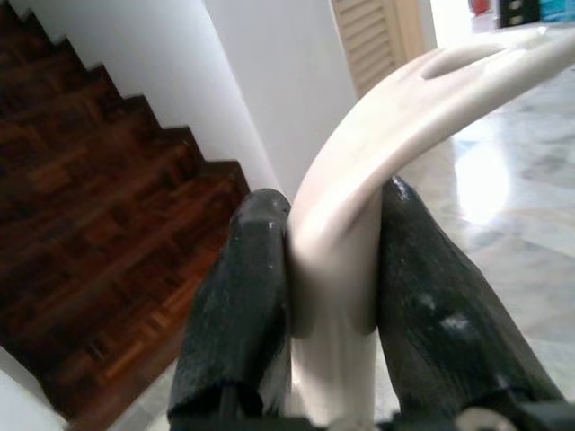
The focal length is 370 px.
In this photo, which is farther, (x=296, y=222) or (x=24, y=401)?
(x=24, y=401)

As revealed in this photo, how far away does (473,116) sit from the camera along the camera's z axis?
0.066 meters

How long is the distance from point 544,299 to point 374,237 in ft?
3.475

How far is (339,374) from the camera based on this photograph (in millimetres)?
83

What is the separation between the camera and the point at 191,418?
7.1 centimetres

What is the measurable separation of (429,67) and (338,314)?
0.051 meters

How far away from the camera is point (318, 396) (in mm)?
85

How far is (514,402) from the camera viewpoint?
68mm

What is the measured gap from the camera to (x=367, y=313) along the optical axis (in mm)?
73

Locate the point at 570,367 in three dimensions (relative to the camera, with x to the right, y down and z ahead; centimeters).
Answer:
(62.9, 35.6, 80.2)

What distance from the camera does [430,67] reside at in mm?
68

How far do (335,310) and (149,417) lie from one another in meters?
1.100

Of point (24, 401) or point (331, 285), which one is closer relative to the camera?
point (331, 285)

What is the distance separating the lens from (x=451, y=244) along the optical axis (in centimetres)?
6.7

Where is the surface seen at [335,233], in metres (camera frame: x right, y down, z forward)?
(0.008, 0.005, 0.063)

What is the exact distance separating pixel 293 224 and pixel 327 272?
1.1 cm

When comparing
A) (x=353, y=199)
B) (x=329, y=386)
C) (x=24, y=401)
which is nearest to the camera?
(x=353, y=199)

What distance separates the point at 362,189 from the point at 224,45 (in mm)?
1073

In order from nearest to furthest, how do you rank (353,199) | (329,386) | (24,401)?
(353,199) → (329,386) → (24,401)

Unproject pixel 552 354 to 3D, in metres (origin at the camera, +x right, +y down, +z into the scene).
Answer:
(0.607, 0.337, 0.825)

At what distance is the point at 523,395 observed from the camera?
0.069 metres

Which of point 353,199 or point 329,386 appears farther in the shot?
point 329,386
